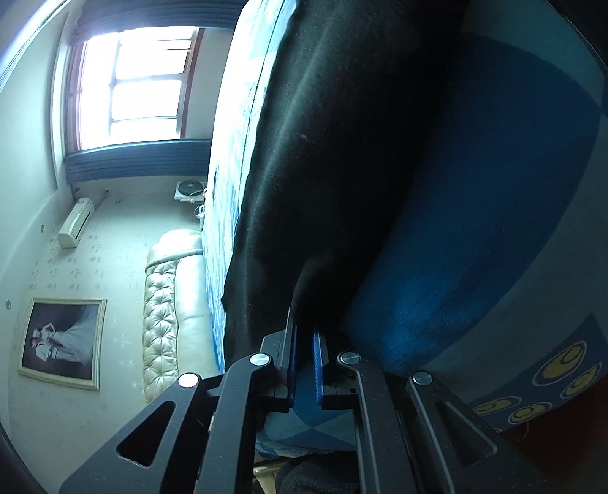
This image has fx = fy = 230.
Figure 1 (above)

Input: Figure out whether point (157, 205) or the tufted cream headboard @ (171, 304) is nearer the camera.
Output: The tufted cream headboard @ (171, 304)
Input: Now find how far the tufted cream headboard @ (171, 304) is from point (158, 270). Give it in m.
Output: 0.38 m
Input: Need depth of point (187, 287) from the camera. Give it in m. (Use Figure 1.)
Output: 1.50 m
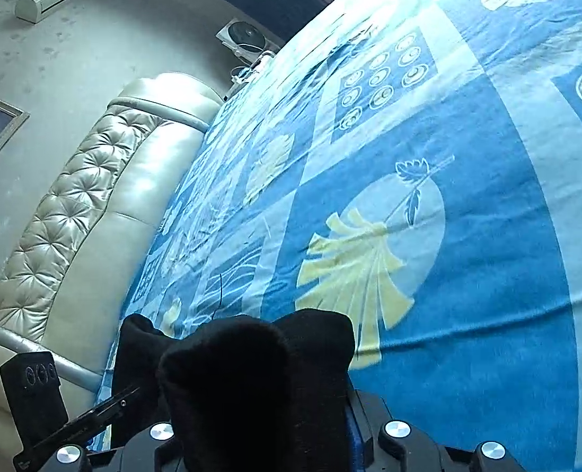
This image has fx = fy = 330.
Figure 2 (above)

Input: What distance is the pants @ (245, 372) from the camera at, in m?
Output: 0.09 m
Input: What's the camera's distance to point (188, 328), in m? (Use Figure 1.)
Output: 1.29 m
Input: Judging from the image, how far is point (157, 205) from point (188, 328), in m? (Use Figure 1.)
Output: 1.96 m
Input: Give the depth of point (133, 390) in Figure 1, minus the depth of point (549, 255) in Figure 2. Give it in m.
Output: 0.96 m
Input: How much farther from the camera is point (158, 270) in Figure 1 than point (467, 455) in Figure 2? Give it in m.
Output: 1.53 m
